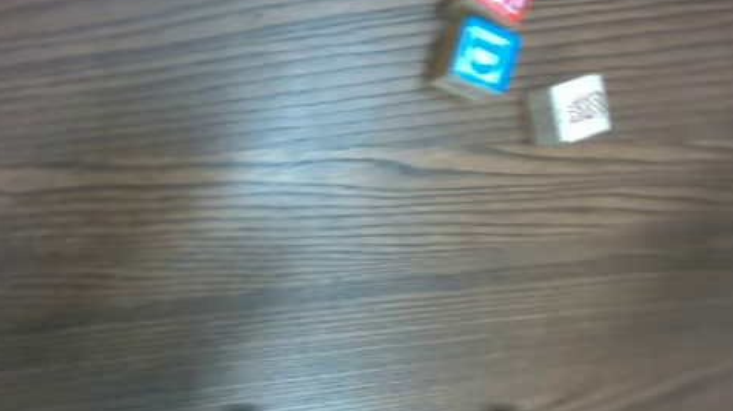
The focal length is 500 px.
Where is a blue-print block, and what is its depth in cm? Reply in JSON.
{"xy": [481, 57], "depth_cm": 24.7}
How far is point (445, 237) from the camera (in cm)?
29.0
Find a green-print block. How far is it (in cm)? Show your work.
Position in the image: (573, 108)
Edge pixels: (563, 82), (574, 141)
Apparent size = √((574 − 563)² + (141 − 82)²) = 60 px
Real size ≈ 3.2 cm
Distance from the camera = focal length × real size ÷ apparent size = 500 × 3.2 ÷ 60 = 26.7 cm
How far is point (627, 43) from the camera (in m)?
0.303
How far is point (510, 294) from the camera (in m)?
0.308
